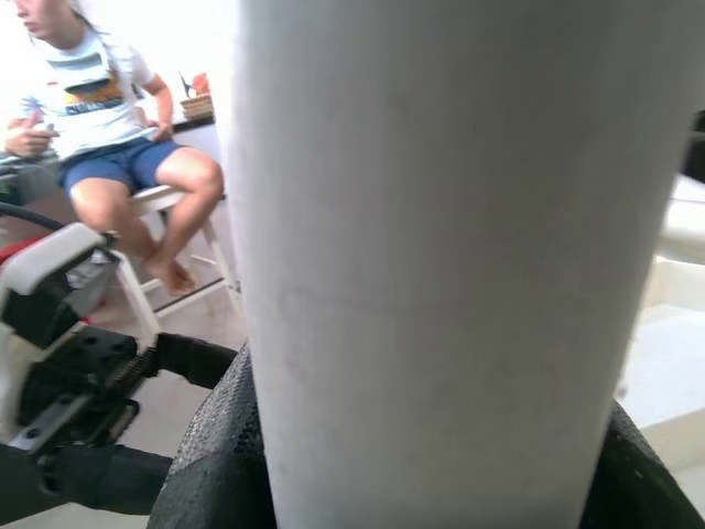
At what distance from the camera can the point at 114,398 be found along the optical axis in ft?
0.671

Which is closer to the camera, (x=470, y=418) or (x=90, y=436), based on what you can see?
(x=470, y=418)

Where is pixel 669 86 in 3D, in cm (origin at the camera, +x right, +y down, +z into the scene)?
(3.0, -1.6, 4.2)

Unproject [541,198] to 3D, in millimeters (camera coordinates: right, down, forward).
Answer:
(18, -6, 43)

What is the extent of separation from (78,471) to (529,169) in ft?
0.701

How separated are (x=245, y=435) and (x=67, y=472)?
168 millimetres

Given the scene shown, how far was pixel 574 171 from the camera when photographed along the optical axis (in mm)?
42

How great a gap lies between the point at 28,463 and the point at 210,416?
16.9cm

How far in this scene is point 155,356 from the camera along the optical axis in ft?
0.783

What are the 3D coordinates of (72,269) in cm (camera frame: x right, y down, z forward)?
(-11.8, 0.4, 18.6)

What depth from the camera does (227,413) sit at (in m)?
0.064

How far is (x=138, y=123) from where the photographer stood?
1343mm

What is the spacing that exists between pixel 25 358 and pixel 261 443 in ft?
0.597

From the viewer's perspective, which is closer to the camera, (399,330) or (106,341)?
(399,330)

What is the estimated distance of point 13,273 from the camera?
6.89 inches

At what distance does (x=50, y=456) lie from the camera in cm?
18.0

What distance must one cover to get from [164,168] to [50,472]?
1.183m

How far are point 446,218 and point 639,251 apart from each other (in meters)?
0.023

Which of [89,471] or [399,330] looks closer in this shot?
[399,330]

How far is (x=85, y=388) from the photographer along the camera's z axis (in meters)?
0.196

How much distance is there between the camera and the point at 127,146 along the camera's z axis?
1296 millimetres
